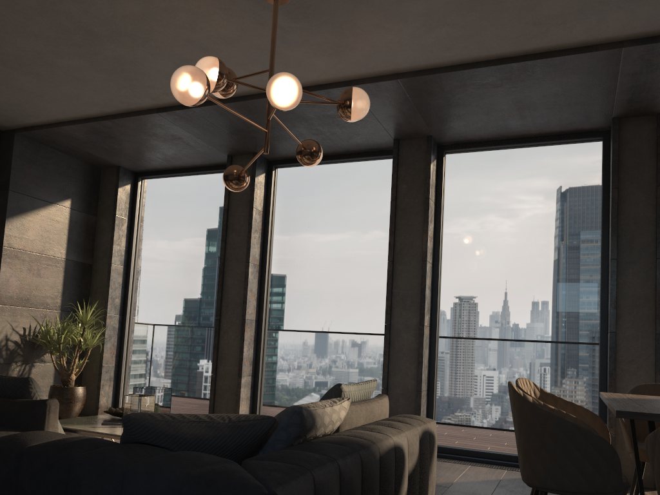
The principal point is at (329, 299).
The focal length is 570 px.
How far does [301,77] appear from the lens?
449 cm

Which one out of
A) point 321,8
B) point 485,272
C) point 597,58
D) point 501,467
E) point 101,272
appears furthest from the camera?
point 101,272

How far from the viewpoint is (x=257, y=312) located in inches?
245

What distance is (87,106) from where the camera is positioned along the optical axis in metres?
5.29

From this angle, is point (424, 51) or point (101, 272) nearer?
point (424, 51)

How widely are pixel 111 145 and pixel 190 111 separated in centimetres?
153

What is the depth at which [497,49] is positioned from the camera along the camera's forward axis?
392cm

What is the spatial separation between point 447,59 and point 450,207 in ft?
5.62

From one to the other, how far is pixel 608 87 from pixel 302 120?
99.3 inches

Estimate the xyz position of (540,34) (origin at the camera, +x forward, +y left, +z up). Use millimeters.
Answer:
(3709, -1371, 1728)

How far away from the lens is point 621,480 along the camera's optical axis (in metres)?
2.33

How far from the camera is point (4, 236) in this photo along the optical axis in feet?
19.3

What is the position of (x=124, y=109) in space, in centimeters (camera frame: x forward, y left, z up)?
(530, 192, 177)

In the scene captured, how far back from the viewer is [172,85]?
2734mm

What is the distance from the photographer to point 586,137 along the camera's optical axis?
16.7 feet

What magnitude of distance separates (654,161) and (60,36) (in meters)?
4.68

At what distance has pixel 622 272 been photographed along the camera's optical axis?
4.67 m

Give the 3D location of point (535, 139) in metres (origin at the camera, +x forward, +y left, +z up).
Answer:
(5.26, -1.90, 1.48)

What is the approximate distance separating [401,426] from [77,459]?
1516 mm

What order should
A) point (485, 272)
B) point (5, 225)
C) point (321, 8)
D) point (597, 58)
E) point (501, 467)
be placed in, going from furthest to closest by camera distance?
point (5, 225), point (485, 272), point (501, 467), point (597, 58), point (321, 8)

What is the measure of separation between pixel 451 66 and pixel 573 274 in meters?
2.15

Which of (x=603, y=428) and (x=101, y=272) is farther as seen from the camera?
(x=101, y=272)

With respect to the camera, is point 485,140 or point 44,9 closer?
point 44,9
